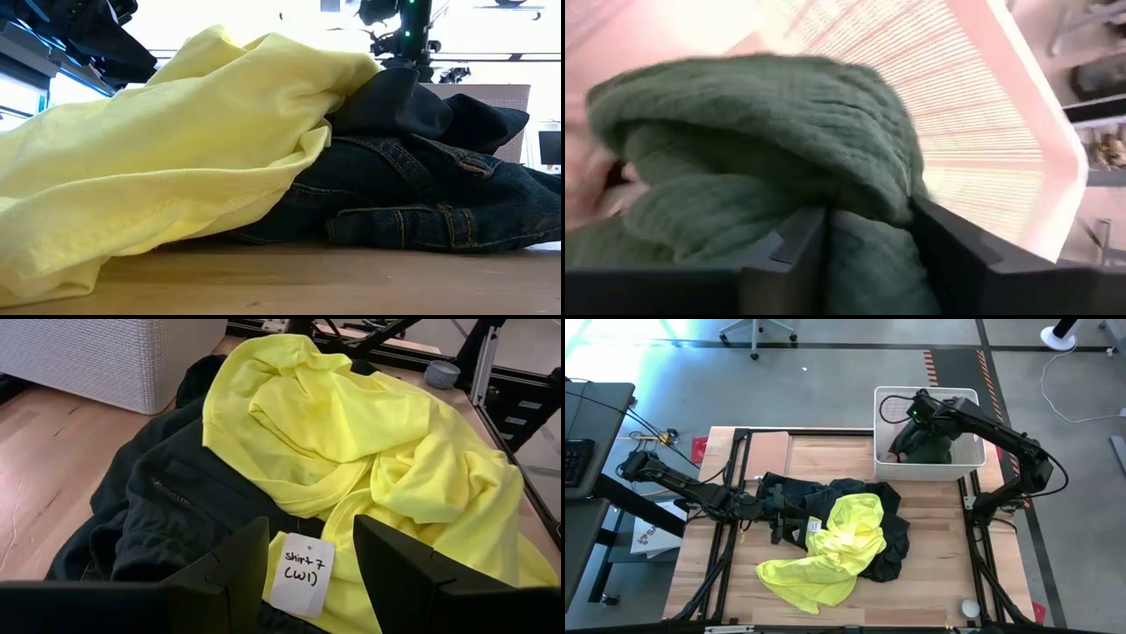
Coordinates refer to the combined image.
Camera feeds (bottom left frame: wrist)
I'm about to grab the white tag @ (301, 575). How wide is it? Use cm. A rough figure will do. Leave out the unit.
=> 4
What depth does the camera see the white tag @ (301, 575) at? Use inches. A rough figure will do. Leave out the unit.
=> 7
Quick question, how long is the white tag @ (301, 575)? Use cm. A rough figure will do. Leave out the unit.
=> 5
